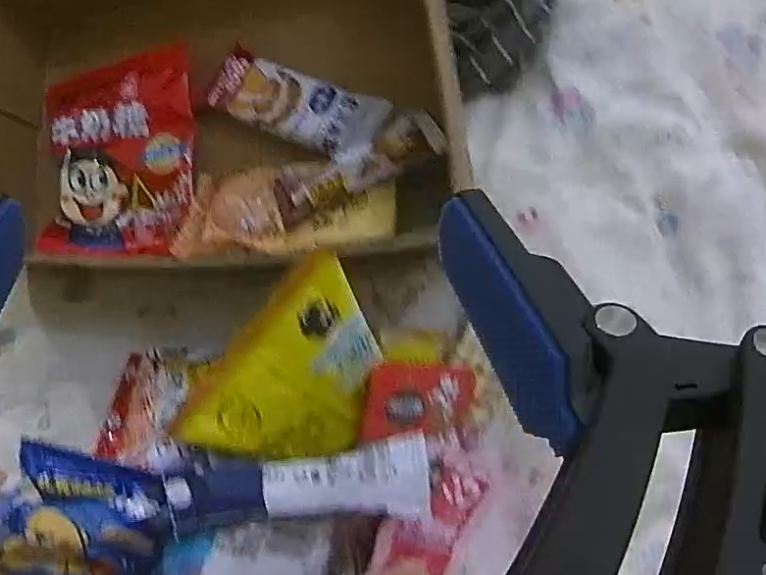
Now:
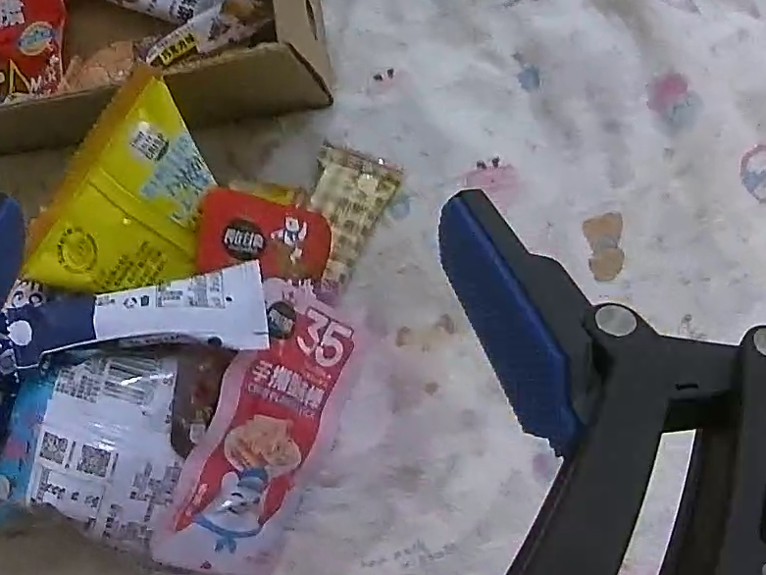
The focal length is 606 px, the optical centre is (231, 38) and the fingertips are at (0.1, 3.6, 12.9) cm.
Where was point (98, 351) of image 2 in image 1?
[263, 518]
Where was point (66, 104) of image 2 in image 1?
[227, 268]
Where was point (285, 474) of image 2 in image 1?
out of view
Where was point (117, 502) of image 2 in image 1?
out of view
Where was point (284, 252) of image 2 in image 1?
[439, 413]
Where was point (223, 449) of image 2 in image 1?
out of view
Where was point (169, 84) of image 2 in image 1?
[339, 258]
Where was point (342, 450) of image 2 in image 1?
out of view
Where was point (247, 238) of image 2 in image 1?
[408, 405]
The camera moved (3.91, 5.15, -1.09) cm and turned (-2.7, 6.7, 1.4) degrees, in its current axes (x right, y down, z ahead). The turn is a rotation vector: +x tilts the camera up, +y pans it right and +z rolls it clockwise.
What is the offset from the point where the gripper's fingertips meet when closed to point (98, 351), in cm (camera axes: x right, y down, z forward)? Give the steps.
Match in image 1: (263, 518)
Lens distortion: too large to triangulate
Estimated depth ≈ 17.5 cm
Right of the camera ≈ -4.3 cm
Down from the camera ≈ 10.2 cm
From the fingertips = (right, down, depth) - fingertips = (-4.3, 10.2, 17.5) - (0.1, 3.6, 12.9) = (-4.4, 6.6, 4.6) cm
Between the fingers? no
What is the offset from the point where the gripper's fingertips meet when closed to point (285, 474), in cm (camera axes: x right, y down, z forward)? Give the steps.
Match in image 1: out of view, so can't triangulate
Estimated depth ≈ 17.4 cm
Right of the camera ≈ 2.0 cm
Down from the camera ≈ 15.5 cm
From the fingertips = (right, down, depth) - fingertips = (2.0, 15.5, 17.4) - (0.1, 3.6, 12.9) = (1.9, 11.9, 4.5) cm
Between the fingers? no
